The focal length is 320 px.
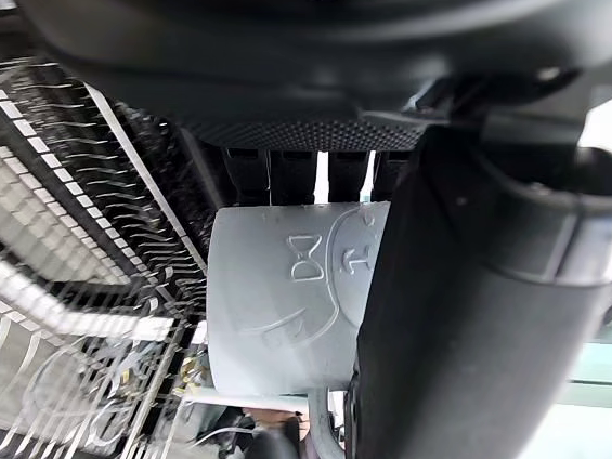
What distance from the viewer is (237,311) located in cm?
10.1

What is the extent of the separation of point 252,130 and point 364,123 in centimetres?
2.6

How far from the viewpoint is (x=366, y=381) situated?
66 mm

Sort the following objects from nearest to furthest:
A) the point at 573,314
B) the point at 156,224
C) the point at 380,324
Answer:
1. the point at 573,314
2. the point at 380,324
3. the point at 156,224

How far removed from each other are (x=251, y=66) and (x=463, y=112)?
0.03 meters

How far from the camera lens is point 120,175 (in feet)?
1.36

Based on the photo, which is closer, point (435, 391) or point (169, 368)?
point (435, 391)

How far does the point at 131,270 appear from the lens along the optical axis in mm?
557

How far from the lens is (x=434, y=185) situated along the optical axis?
0.04m

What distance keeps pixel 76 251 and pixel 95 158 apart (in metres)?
0.21

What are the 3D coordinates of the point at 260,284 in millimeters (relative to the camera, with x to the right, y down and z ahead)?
(-14, 17, 102)

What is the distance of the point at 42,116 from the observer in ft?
1.18

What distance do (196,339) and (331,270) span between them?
0.60m

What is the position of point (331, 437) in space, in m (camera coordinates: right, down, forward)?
(0.008, 0.062, 0.093)

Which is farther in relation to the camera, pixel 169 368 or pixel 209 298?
pixel 169 368

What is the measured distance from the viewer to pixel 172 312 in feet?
2.11

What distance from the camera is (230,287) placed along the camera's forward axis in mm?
103

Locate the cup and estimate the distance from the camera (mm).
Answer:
(283, 299), 100 mm
